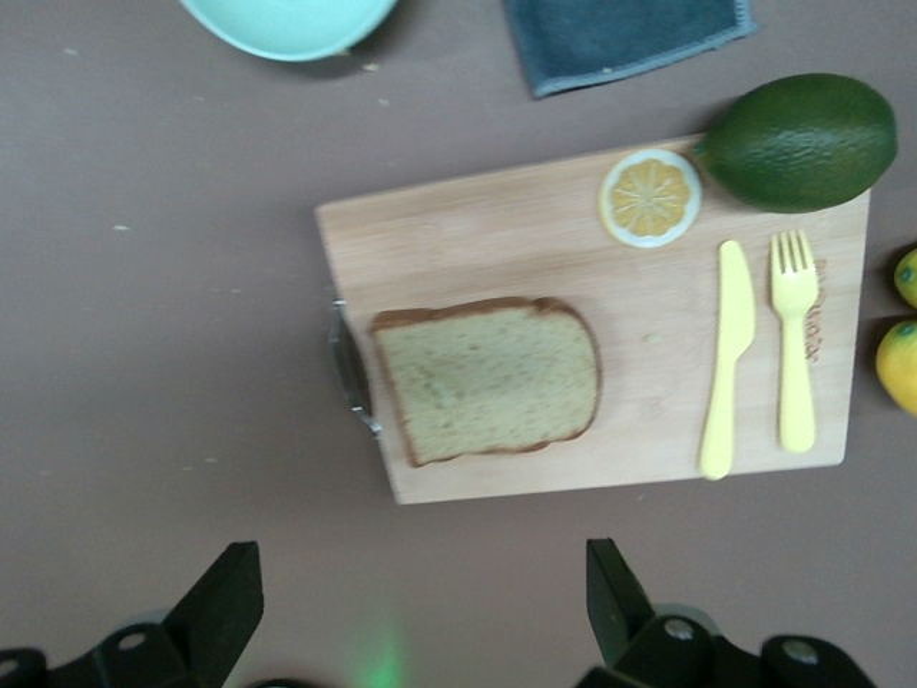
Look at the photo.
### Shift needed to aim at the cutting board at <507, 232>, excluding any forward motion in centimeters? No need to be exact.
Right by 4 centimetres, up by 11 centimetres

### Per the end effector's camera, does it need to go up or down to point at the slice at <495, 376>?
Up

### For alignment with the plate at <275, 29>, is a left correction of the hand required?
Yes

### Which way must you shift to be aligned with the slice at <495, 376>: left or right?
Right

